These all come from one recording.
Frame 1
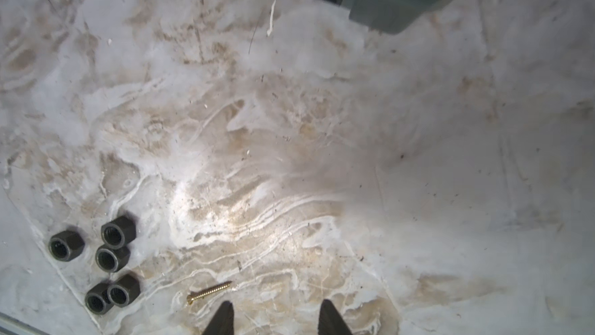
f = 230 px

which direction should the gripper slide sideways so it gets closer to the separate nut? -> Left
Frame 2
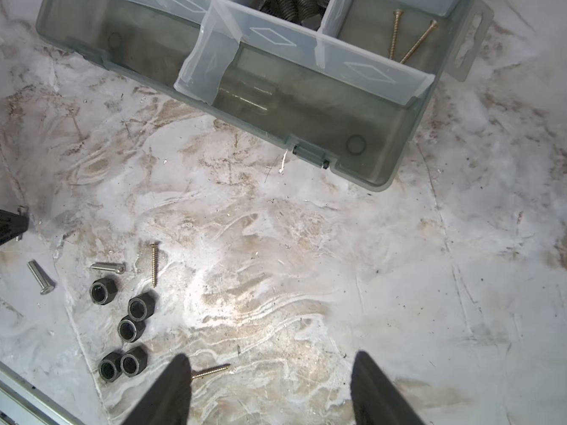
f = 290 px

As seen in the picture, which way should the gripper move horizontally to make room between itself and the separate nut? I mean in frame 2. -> Right
